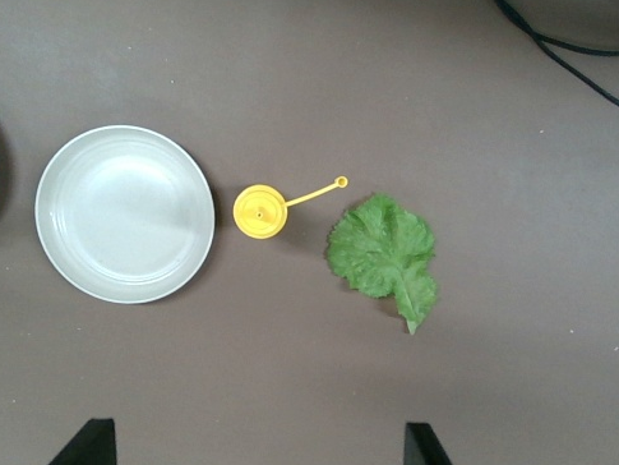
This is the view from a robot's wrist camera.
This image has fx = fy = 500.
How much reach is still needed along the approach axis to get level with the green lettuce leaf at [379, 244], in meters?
0.418 meters ahead.
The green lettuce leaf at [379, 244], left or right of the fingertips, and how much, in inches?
For the green lettuce leaf at [379, 244]: 4.4 inches to the right.
